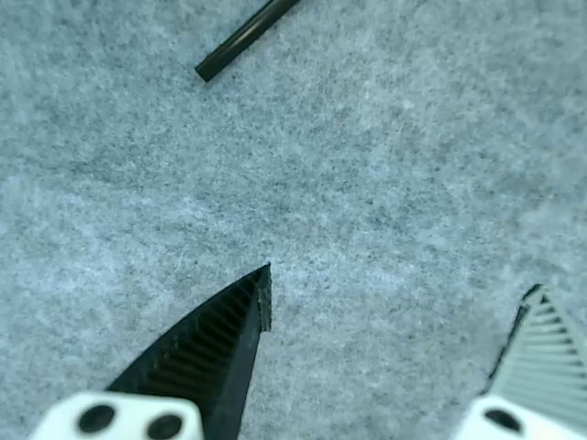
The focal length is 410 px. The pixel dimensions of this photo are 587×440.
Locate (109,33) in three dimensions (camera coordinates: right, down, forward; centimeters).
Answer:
(-5.0, -5.0, 11.2)

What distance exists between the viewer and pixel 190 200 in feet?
0.41

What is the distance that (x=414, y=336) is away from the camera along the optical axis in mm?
133

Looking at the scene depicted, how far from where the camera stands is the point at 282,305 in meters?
0.13

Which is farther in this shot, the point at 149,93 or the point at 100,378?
the point at 100,378

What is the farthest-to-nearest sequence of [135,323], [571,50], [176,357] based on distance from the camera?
[135,323] > [571,50] > [176,357]

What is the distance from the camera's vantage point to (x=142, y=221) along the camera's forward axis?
125 mm

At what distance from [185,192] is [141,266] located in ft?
0.09

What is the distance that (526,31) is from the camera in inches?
4.38

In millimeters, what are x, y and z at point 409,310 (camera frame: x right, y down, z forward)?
(37, 28, 131)

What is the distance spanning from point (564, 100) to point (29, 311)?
0.17 m

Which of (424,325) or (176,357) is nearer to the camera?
(176,357)

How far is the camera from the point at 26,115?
118 millimetres

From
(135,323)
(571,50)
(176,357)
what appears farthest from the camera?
(135,323)

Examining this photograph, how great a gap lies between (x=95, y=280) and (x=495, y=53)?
133mm

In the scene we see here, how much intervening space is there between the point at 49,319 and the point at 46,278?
0.56 inches

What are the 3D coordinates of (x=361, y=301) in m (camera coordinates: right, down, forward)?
(0.022, 0.025, 0.131)

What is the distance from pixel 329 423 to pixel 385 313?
45 mm

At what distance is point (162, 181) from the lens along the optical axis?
0.401 feet

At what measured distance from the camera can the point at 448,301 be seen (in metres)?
0.13

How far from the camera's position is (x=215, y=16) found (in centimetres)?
11.1

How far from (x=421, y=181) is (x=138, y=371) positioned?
3.48 inches

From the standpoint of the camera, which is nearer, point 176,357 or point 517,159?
point 176,357
